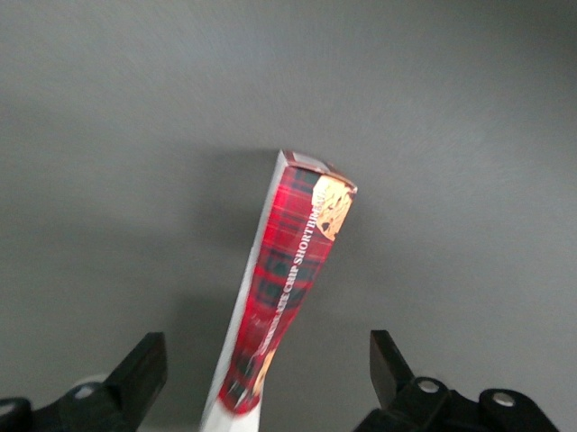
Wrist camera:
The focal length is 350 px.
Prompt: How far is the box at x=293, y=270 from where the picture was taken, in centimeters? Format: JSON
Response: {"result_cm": 19.6}

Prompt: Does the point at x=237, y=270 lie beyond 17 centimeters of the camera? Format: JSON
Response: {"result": true}

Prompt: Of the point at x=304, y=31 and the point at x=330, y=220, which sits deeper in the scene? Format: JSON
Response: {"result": "point at x=304, y=31"}

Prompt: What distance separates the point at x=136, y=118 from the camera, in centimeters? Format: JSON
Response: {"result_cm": 24.0}

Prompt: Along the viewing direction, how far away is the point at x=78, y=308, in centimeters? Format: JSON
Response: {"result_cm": 27.0}

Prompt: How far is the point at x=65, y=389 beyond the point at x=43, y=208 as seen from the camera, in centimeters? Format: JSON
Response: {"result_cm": 3.7}

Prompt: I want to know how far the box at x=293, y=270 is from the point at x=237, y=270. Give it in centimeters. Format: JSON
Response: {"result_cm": 9.4}

